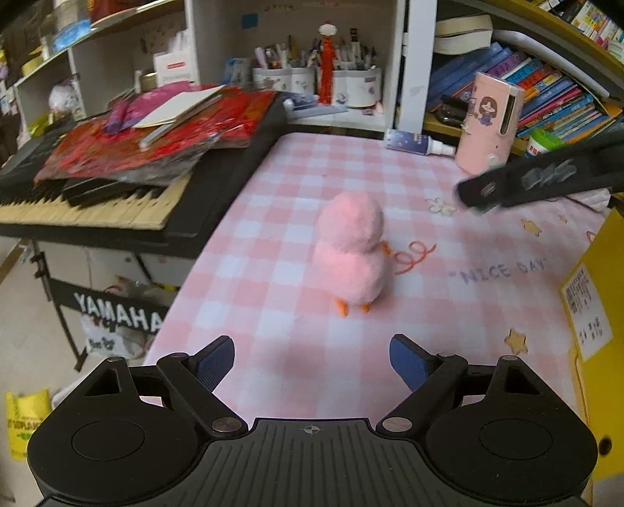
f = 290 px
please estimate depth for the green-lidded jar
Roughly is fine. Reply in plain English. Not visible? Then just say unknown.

From the lens, the green-lidded jar is about 0.32 metres away.

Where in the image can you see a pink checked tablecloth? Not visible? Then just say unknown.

(296, 187)

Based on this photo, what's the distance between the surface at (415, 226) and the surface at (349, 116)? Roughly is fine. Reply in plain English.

The straight-line distance between the surface at (415, 226) and the surface at (349, 116) is 0.37 metres.

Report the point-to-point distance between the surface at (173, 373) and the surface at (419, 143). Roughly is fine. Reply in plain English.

The straight-line distance between the surface at (173, 373) and the surface at (419, 143) is 0.46 metres.

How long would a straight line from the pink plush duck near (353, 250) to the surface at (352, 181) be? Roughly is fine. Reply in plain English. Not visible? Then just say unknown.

The direct distance between the pink plush duck near (353, 250) and the surface at (352, 181) works out to 0.20 metres.

